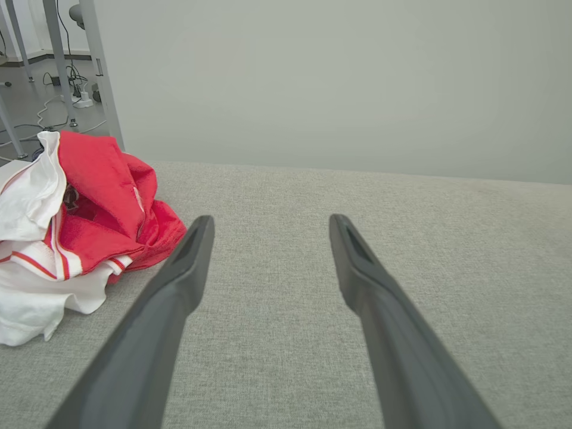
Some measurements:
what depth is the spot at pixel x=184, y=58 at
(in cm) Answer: The spot at pixel x=184, y=58 appears at a camera distance of 55.8 centimeters.
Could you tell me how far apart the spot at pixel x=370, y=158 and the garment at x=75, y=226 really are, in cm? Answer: From the spot at pixel x=370, y=158 to the garment at x=75, y=226 it is 62.3 centimeters.
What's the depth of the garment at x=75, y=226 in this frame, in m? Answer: The garment at x=75, y=226 is at a depth of 0.252 meters.
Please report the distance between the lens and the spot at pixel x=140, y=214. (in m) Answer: From where the picture was taken, the spot at pixel x=140, y=214 is about 0.258 meters away.
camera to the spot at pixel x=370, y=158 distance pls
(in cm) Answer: The camera is separated from the spot at pixel x=370, y=158 by 71.2 centimeters.
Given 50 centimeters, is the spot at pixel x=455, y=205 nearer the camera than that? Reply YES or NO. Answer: YES
